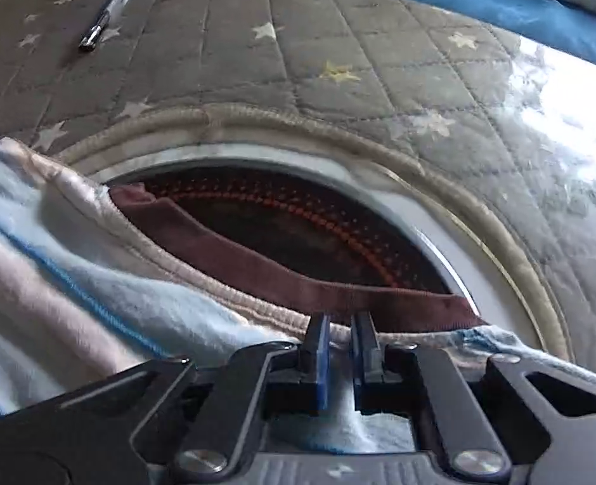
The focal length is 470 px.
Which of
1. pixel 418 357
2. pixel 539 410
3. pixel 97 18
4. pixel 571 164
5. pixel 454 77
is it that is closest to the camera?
pixel 539 410

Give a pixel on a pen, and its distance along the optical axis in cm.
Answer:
(104, 16), 35.8 cm

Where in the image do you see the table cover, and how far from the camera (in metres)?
(404, 56), 0.298 metres

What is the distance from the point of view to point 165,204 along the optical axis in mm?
205

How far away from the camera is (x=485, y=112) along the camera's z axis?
0.256 meters

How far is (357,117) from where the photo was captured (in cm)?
25.6

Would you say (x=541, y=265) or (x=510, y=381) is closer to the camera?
(x=510, y=381)

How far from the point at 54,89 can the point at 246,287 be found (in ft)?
0.772

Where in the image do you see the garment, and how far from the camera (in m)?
(23, 253), 0.181 m

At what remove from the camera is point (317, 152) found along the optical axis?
242 millimetres

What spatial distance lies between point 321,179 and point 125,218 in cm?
9.5

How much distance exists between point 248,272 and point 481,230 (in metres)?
0.104

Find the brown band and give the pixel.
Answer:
(328, 291)

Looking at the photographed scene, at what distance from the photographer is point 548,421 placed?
0.204 feet

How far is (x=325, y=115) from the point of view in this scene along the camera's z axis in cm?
25.9

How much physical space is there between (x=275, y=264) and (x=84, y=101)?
19.5 cm

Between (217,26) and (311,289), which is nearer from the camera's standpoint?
(311,289)

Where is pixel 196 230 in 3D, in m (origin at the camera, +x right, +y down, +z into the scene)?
(-0.043, -0.005, 0.199)

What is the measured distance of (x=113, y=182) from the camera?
0.772 ft

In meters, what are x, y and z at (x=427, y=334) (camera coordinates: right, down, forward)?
(0.040, 0.029, 0.145)

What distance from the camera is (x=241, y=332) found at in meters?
0.157
